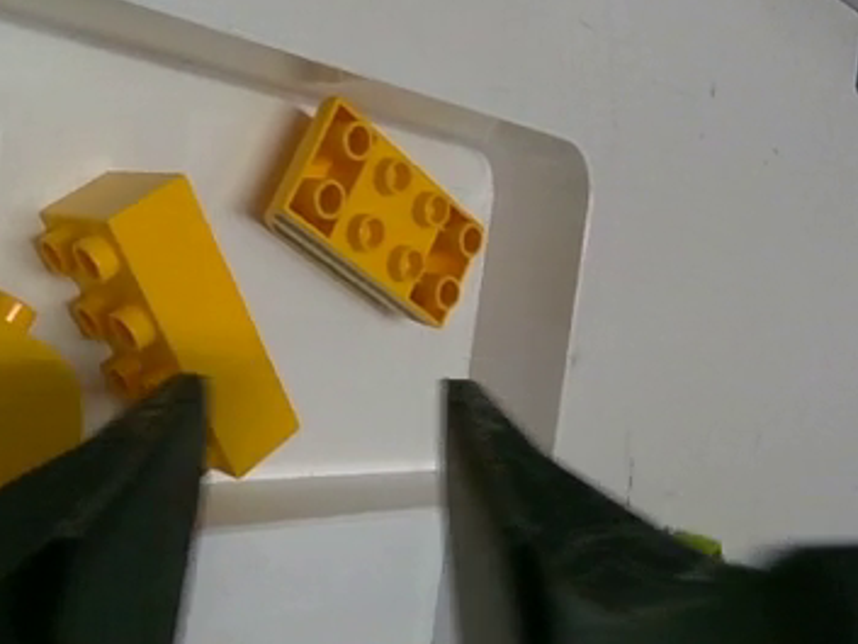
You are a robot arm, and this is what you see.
The arm must reach the long brick @ (171, 319), starting from the yellow toy block @ (373, 210); which direction across the image is that, right or left?

Left

In this photo, which way should my eyes move to go from the long brick @ (171, 319) to the yellow toy block @ (373, 210), right or left?

Right

